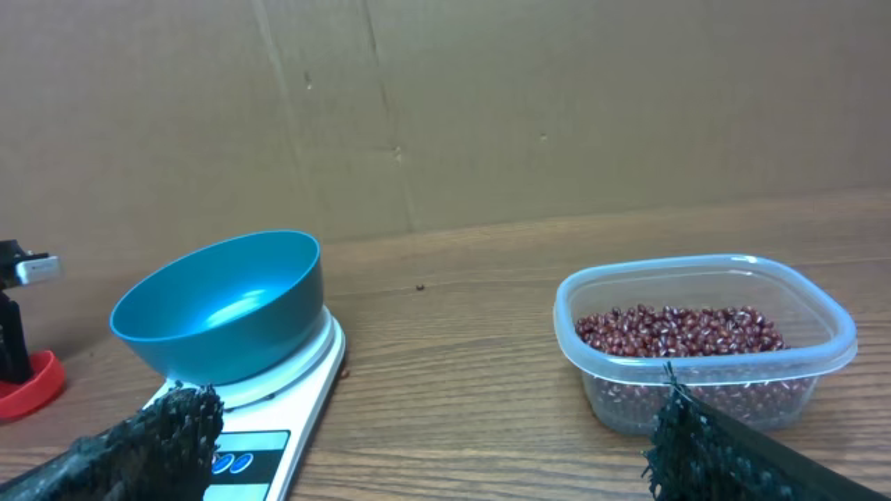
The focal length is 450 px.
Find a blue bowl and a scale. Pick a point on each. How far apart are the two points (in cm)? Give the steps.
Blue bowl: pixel (209, 287), depth ≈ 43.7 cm
Scale: pixel (273, 402), depth ≈ 34.2 cm
Difference in the image plane ≈ 12.6 cm
Depth difference = 43.7 - 34.2 = 9.5 cm
Straight-line distance = √(difference in the image plane² + depth difference²) = √(12.6² + 9.5²) = 15.8 cm
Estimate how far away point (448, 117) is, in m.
0.577
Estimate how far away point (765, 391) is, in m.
0.245
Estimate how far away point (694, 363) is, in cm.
23.6
